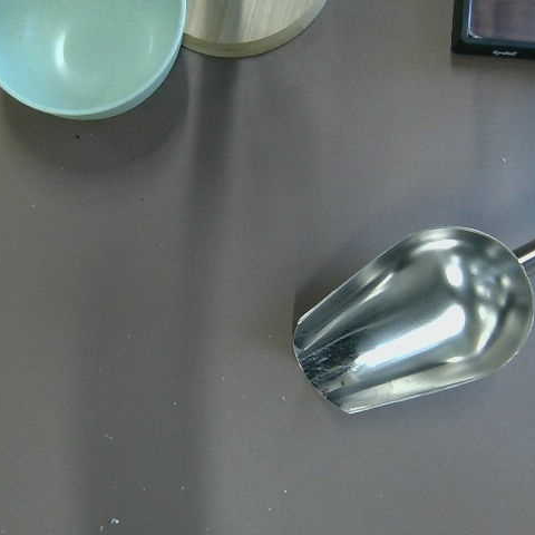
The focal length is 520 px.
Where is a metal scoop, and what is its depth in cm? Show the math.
Position in the image: (419, 322)
Edges: (422, 231), (464, 383)
Size in the image = √((464 - 422)² + (383 - 231)²) = 158 px
Physical size ≈ 9.9 cm
Distance = focal length · physical size / size in the image = 520 · 9.9 / 158 = 32.6 cm
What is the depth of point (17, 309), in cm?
36.5
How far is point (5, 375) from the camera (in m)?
0.36
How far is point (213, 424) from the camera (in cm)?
35.6
